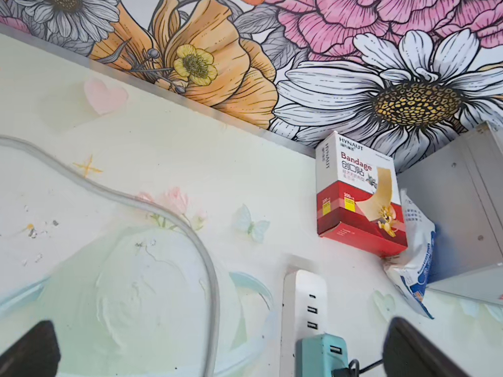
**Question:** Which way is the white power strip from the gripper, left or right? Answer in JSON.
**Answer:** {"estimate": "right"}

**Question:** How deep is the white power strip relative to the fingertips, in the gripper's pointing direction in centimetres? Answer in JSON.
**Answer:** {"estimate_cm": 20.2}

